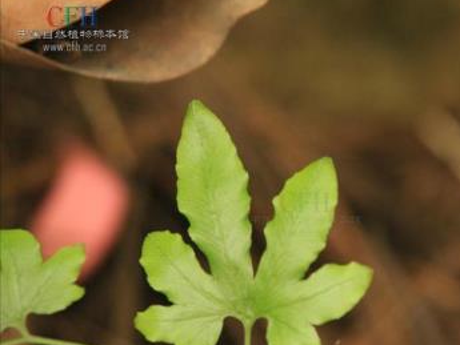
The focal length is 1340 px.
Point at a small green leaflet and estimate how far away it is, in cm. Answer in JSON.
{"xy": [232, 256], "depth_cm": 16.3}
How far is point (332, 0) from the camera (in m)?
0.28
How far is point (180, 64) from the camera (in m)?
0.18
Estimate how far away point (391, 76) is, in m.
0.29
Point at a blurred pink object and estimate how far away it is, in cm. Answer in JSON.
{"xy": [82, 207], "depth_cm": 22.3}
